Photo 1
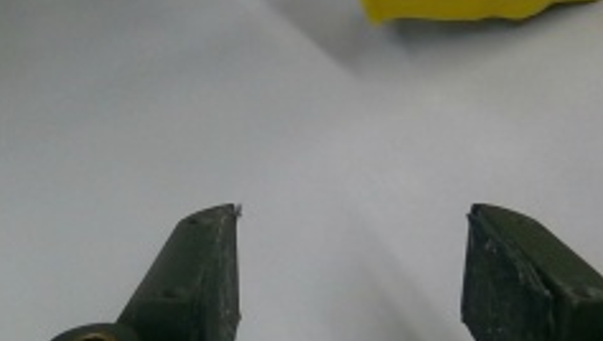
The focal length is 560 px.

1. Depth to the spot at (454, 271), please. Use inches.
Looks like 5.8 inches.
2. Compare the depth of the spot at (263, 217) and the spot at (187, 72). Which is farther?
I'd go with the spot at (187, 72).
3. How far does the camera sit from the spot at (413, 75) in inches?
That's 7.7 inches.
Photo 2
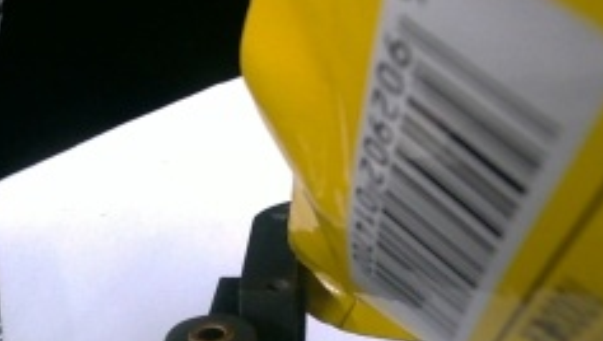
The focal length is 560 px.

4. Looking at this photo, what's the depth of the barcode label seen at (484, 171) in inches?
That's 2.0 inches.
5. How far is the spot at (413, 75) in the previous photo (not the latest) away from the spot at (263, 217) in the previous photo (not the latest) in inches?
They're about 2.9 inches apart.
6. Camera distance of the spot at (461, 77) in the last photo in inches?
About 1.9 inches.
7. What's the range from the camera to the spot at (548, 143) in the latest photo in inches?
1.8 inches.
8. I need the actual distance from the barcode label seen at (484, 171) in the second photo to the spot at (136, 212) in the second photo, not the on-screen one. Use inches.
About 12.2 inches apart.
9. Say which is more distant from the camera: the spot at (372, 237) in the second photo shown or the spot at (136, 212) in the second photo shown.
Looks like the spot at (136, 212) in the second photo shown.
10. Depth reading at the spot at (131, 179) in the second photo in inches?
14.3 inches or so.
